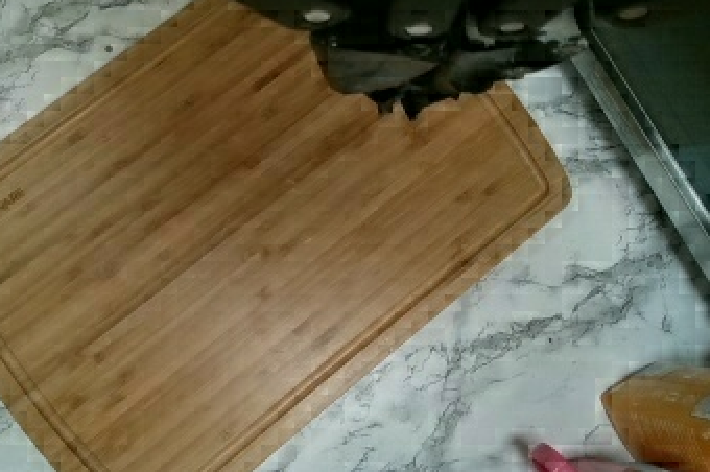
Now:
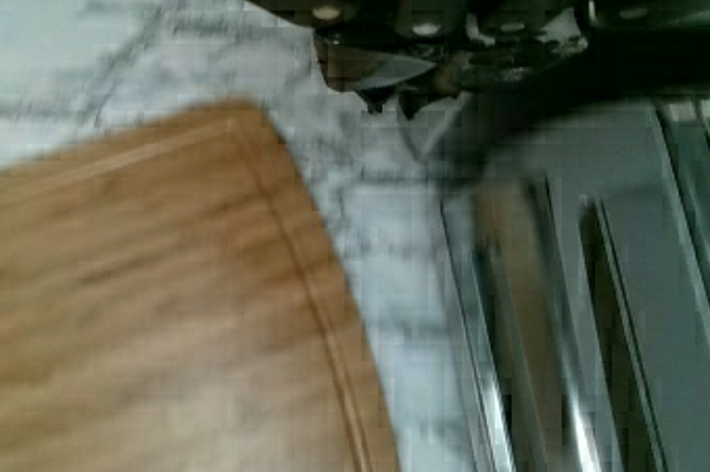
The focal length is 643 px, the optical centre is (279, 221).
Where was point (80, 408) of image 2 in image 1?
[291, 178]
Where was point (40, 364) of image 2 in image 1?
[248, 158]
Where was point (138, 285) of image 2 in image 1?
[297, 78]
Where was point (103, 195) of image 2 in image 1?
[242, 22]
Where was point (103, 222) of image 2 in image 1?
[251, 42]
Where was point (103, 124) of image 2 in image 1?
out of view
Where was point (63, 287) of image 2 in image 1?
[241, 98]
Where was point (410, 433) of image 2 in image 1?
[540, 121]
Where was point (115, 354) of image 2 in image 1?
[301, 132]
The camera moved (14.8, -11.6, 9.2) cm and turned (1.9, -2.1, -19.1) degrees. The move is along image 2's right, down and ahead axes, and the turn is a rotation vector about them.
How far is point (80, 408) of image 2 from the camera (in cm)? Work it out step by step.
In image 1: (291, 178)
Lens distortion: small
With the camera's turn undone = (291, 178) rotated by (-1.9, 2.1, 19.1) degrees = (324, 209)
Disparity in x = 324 − 80 = 244 px
Pixels from centre = 324 − 279 = 45 px
Depth = (focal length × move right − pixels from centre × move ahead) / disparity = (643 × 14.8 − 45 × 9.2) / 244 = (9516.4 − 414) / 244 = 9102.4 / 244 = 37.3 cm
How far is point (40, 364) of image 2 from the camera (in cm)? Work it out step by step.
In image 1: (248, 158)
Lens distortion: small
With the camera's turn undone = (248, 158) rotated by (-1.9, 2.1, 19.1) degrees = (290, 176)
Disparity in x = 290 − 40 = 250 px
Pixels from centre = 290 − 279 = 11 px
Depth = (focal length × move right − pixels from centre × move ahead) / disparity = (643 × 14.8 − 11 × 9.2) / 250 = (9516.4 − 101.2) / 250 = 9415.2 / 250 = 37.7 cm
